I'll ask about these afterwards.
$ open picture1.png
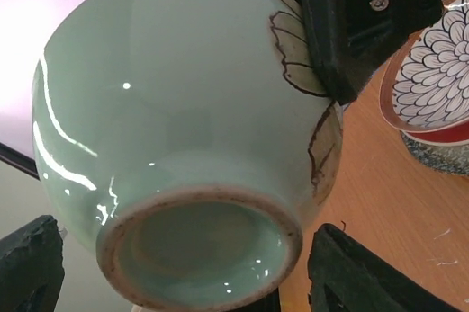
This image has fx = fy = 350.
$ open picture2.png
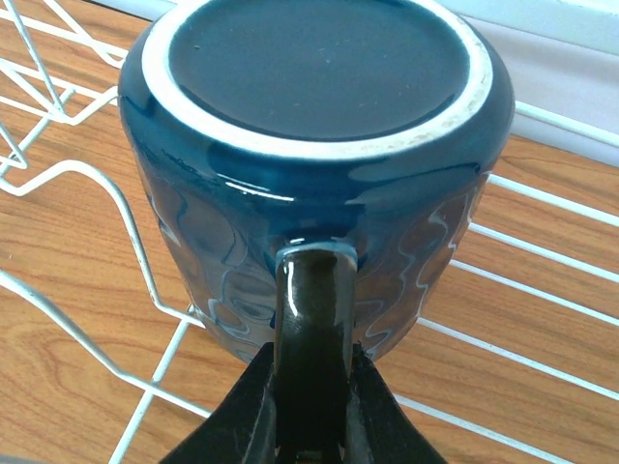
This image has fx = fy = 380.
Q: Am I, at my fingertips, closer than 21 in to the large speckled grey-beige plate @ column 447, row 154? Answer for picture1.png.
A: Yep.
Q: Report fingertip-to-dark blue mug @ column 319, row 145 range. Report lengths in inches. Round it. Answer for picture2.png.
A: 2
